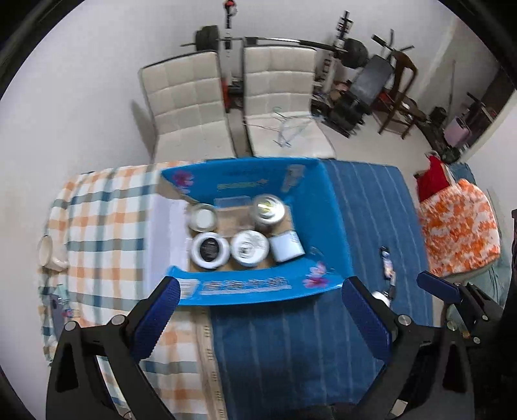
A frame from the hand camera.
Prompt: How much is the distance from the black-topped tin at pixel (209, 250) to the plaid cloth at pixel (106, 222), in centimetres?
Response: It's about 31.7 centimetres.

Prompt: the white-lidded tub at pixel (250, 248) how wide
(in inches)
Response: Roughly 2.9 inches.

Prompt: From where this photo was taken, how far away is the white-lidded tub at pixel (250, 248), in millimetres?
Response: It's about 374 millimetres away.

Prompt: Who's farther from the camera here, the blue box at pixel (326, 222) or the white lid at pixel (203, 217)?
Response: The white lid, it's more distant.

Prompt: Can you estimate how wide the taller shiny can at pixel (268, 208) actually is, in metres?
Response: About 0.070 metres across.

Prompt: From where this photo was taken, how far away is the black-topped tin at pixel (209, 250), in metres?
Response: It's 0.375 metres away.

